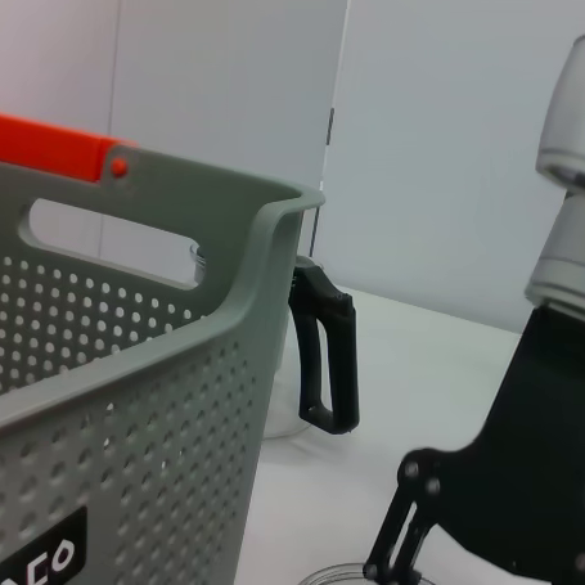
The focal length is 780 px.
Next: overall length of the black handle. No need to be exact. End to end, the black handle spans about 106 mm.
Estimate how far from the lens the black handle is. No need to be exact. The black handle appears at a camera distance of 487 mm.
